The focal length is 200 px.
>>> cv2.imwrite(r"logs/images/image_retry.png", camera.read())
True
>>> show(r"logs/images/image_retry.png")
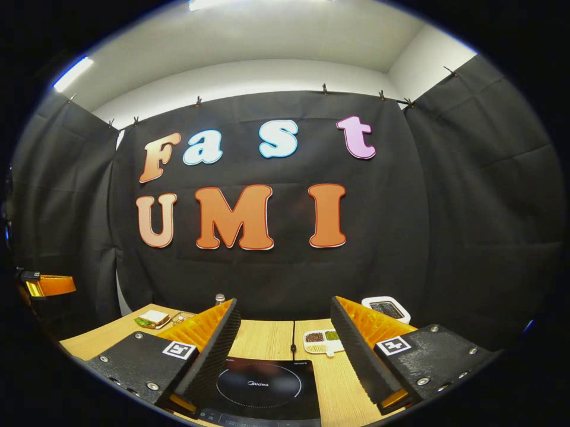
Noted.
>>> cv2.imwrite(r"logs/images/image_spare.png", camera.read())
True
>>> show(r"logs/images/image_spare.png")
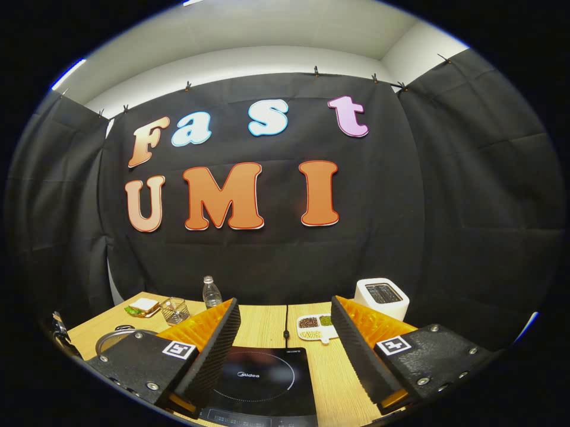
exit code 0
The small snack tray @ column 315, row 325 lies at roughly 0.496 meters from the camera.
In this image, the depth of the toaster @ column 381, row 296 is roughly 0.401 meters.
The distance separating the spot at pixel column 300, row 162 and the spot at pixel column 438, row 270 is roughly 0.868 meters.
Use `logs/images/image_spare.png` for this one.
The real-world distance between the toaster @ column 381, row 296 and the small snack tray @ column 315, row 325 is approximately 0.241 meters.
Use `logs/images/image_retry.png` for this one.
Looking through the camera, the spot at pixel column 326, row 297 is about 0.754 meters away.
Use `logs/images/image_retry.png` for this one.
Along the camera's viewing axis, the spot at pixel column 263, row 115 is 0.850 meters out.
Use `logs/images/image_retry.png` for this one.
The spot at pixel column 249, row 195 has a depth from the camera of 0.794 meters.
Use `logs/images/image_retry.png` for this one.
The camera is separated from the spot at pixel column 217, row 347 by 0.075 meters.
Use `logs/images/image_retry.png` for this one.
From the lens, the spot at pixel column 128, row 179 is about 0.772 meters away.
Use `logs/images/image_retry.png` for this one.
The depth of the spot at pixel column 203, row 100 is 0.909 meters.
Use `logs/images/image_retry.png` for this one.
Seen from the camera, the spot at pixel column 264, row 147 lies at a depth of 0.826 meters.
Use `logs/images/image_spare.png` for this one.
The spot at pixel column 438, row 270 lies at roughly 0.642 meters from the camera.
